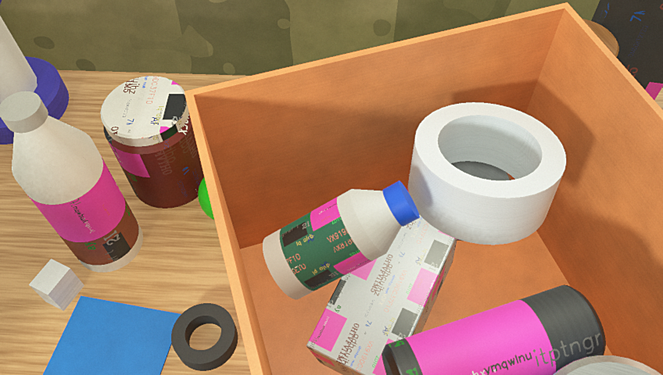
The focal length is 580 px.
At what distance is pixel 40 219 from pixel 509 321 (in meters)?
0.485

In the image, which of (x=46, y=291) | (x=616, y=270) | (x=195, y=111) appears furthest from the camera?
(x=46, y=291)

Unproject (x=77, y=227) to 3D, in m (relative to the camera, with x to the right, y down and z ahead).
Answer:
(-0.220, 0.035, 0.502)

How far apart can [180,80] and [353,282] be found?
41.1 cm

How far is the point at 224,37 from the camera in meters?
1.055

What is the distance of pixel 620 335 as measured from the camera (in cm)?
49.0

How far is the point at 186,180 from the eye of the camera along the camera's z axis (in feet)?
1.908

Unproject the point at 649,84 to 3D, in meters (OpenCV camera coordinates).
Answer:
(0.345, -0.111, 0.629)

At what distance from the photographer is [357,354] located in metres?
0.406

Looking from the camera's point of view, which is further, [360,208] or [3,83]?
[3,83]

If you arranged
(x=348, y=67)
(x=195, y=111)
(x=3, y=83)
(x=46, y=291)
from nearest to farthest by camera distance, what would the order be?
(x=195, y=111) → (x=348, y=67) → (x=46, y=291) → (x=3, y=83)

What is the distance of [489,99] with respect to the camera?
1.675ft

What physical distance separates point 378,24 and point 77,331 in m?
0.707

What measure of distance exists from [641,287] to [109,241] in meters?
0.452

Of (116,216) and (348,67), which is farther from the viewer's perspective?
(116,216)

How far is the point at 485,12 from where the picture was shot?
97.6cm

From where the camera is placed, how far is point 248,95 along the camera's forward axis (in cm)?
41.8

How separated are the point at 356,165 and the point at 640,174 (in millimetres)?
228

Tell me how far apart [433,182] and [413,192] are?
3.5cm

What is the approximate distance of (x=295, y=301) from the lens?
544 mm

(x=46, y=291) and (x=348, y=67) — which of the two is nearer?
(x=348, y=67)

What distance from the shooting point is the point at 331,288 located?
0.552 metres

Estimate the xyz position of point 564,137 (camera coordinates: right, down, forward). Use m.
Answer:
(0.198, -0.042, 0.493)
